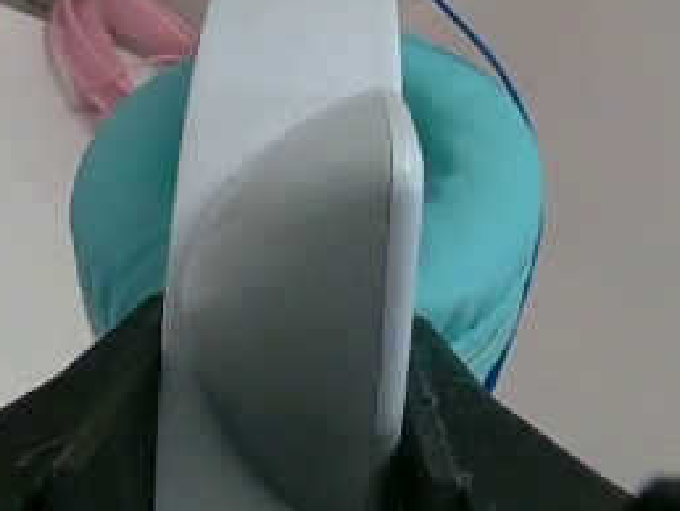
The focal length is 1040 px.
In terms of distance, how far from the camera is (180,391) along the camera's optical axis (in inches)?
4.72

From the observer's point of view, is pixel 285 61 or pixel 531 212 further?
pixel 531 212

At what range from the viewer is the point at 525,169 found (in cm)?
16.2

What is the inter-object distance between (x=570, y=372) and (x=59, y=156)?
45.7 cm

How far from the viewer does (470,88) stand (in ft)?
0.538

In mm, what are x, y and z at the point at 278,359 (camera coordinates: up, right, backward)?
(-11, -7, -114)

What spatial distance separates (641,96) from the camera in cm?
87.2

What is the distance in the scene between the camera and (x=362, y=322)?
0.112 m

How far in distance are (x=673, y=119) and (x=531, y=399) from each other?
0.873ft

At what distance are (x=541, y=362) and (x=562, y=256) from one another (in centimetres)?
9.3

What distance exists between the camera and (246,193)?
114 millimetres

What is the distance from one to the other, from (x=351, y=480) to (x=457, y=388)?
16 mm

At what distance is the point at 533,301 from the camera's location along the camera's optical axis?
2.994 feet

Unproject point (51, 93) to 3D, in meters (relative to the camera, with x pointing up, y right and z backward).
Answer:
(0.128, -0.227, -0.806)

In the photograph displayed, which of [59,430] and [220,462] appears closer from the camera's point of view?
[59,430]

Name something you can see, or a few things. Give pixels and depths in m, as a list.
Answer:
- pale headband (88, 48): 0.801 m
- teal cups (470, 190): 0.155 m

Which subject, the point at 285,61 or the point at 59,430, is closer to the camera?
the point at 59,430

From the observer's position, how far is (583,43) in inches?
35.64
